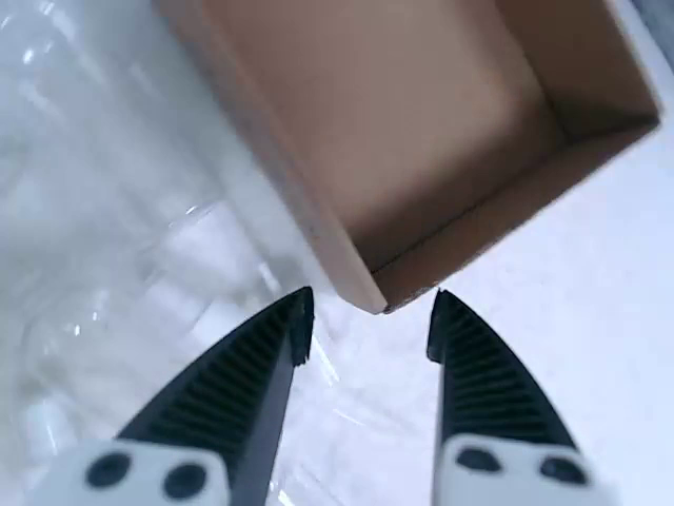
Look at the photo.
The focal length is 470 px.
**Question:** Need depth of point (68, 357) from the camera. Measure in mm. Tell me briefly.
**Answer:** Point (68, 357) appears at a camera distance of 195 millimetres.

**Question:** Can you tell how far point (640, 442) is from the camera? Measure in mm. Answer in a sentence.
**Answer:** The estimated depth of point (640, 442) from the camera is 283 millimetres.

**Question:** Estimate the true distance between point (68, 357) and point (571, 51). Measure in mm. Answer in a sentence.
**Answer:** In the real scene, point (68, 357) and point (571, 51) are separated by 277 millimetres, point to point.

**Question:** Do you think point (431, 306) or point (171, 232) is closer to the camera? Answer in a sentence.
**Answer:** When point (431, 306) and point (171, 232) are compared by distance to the camera, the closer is point (171, 232).

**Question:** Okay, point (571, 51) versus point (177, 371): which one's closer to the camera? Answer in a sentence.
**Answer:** In this photo, of point (571, 51) and point (177, 371), the one closer to the camera is point (177, 371).

